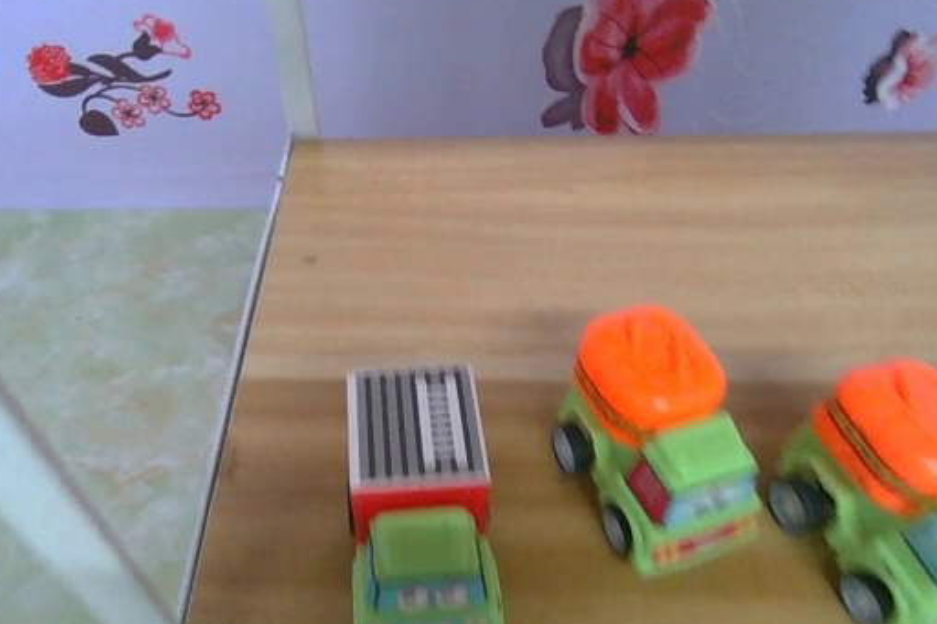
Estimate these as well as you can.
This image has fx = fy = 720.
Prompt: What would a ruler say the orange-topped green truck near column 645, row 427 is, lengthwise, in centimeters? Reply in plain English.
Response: 6 centimeters or so.

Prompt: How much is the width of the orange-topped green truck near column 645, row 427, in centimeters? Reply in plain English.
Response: I'd put it at 4 centimeters.

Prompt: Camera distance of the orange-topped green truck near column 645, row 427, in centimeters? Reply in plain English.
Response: Around 14 centimeters.

